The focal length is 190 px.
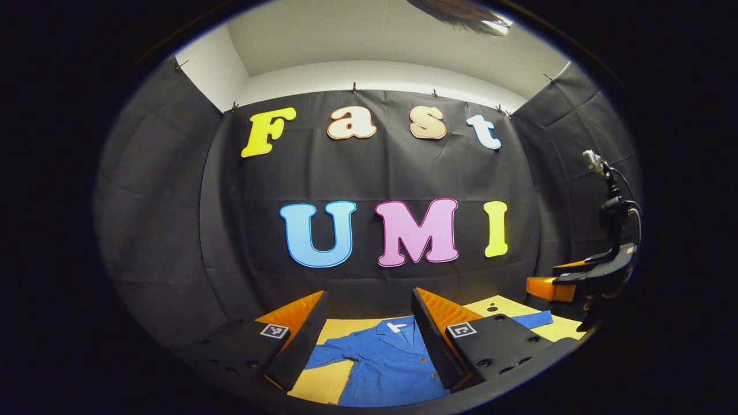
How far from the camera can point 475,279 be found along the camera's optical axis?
2.449 ft

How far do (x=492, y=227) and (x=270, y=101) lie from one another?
4.732 ft

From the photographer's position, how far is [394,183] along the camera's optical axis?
77.4 cm

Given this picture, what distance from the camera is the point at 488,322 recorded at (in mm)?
61

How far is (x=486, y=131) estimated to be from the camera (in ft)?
2.693

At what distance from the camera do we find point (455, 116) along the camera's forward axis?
0.831 metres

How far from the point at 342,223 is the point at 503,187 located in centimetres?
85.5

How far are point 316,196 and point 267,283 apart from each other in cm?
55.1

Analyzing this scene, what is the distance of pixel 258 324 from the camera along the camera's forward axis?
66mm

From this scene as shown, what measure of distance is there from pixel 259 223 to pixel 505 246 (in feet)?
4.035

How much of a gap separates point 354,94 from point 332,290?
1135mm

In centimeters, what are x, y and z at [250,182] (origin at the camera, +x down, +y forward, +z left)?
(-16.4, 75.5, 57.5)

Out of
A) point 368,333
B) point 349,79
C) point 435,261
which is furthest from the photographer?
point 349,79

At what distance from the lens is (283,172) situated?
2.504 ft

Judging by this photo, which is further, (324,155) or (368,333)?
(324,155)

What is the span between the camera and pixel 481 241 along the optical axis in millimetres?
754

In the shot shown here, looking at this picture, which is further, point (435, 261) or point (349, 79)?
point (349, 79)

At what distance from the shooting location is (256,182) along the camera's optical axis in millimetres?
757

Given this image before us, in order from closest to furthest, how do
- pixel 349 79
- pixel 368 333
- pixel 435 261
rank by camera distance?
pixel 368 333 < pixel 435 261 < pixel 349 79

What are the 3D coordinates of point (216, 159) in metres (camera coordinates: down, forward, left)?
(-0.319, 0.693, 0.810)

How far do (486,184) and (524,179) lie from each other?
1.164 feet

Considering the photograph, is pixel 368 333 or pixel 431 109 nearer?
pixel 368 333

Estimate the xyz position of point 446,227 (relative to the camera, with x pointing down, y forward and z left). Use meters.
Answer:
(0.075, 0.747, -0.337)
